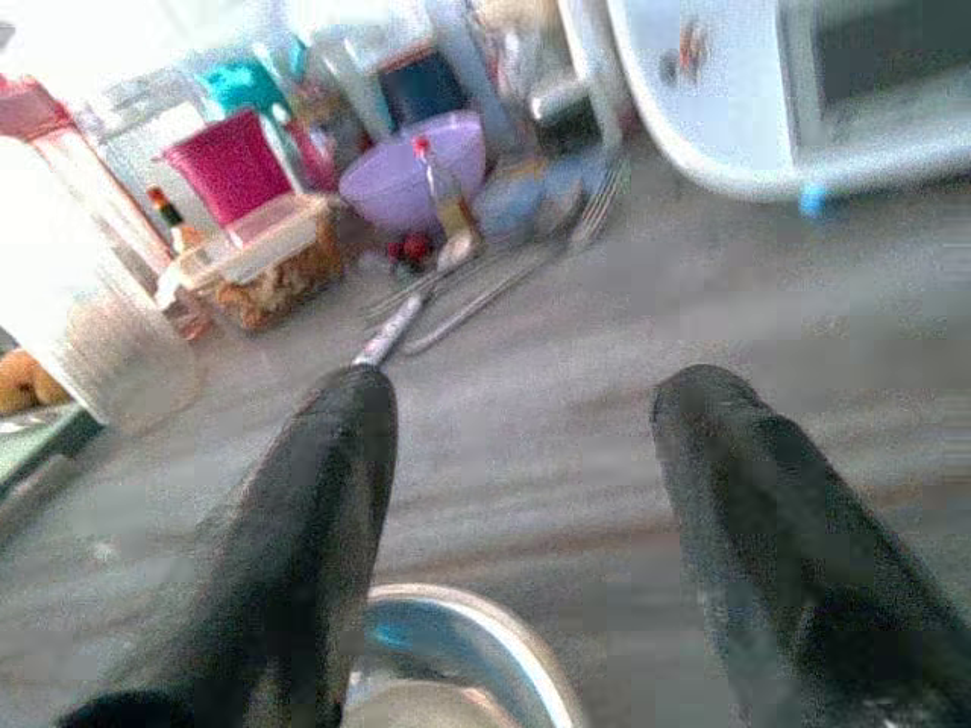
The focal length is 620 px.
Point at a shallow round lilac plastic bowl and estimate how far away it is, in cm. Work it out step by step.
Position in the image: (386, 188)
Opposite edges: (366, 219), (480, 124)
Size in the image = √((480 - 366)² + (219 - 124)²) = 148 px
True size ≈ 11.6 cm
Depth = focal length · true size / size in the image = 620 · 11.6 / 148 = 48.6 cm
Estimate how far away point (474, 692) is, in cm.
16.7
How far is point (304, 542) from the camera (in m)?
0.061
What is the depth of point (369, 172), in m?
0.517
